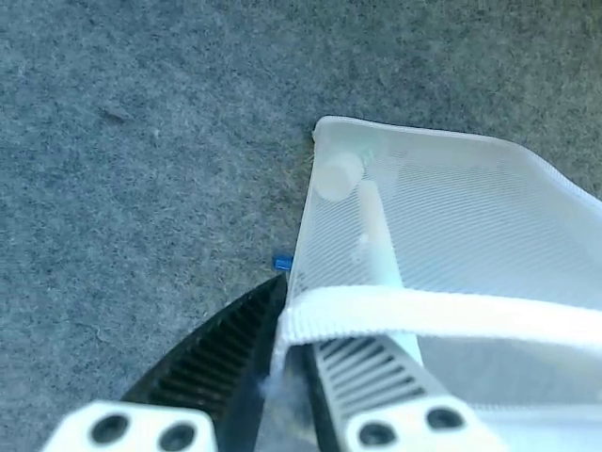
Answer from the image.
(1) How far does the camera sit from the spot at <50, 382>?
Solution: 263 mm
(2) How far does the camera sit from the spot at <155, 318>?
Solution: 272 mm
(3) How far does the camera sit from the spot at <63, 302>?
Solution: 265 mm
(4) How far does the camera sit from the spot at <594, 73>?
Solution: 315 mm
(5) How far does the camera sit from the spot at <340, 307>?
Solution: 109 mm
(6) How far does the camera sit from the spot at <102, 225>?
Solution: 267 mm
